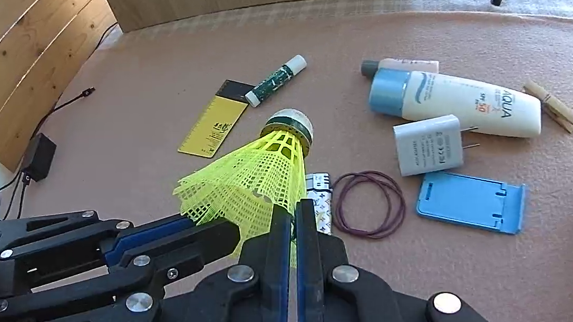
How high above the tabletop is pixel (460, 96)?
2.7 centimeters
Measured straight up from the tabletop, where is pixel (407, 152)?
2.5 centimeters
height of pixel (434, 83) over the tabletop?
2.9 centimeters
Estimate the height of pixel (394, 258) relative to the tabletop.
0.0 centimeters
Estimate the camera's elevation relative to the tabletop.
22.2 centimeters
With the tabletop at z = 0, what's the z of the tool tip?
10.5 centimeters
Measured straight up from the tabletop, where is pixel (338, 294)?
13.8 centimeters
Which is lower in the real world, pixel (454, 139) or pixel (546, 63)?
pixel (546, 63)
